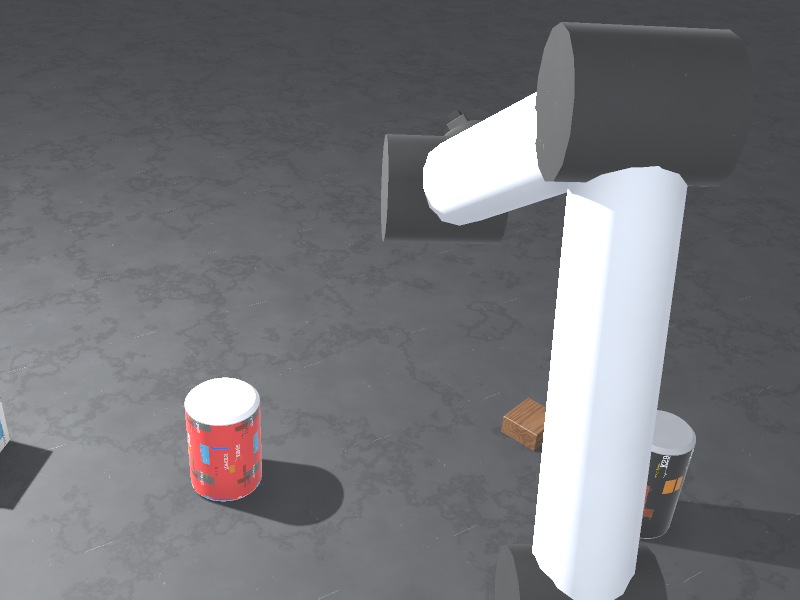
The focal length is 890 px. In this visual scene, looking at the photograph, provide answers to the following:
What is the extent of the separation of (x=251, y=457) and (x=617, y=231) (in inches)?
20.59

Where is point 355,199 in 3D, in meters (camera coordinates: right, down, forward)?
(-0.077, -0.173, 1.533)

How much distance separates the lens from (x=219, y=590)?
2.707 feet

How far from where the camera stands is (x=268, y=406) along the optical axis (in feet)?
3.453

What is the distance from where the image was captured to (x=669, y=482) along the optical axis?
86.6cm

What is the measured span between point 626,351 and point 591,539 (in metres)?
0.126

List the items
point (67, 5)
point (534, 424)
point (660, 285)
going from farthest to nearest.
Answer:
1. point (67, 5)
2. point (534, 424)
3. point (660, 285)

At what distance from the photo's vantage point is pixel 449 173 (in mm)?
662

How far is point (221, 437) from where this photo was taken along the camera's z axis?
86.8cm

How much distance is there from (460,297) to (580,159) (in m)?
0.801

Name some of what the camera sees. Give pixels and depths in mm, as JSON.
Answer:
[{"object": "block", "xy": [526, 424], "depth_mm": 1016}]

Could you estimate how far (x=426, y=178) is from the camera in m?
0.699

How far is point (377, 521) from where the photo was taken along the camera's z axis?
2.984 feet

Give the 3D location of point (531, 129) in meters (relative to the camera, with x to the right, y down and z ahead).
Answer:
(0.082, -0.107, 0.557)

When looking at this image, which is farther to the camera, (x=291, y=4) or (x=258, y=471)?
(x=291, y=4)

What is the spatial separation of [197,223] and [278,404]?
47.8 cm

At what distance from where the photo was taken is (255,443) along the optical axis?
2.957ft

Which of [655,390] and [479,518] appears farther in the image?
[479,518]
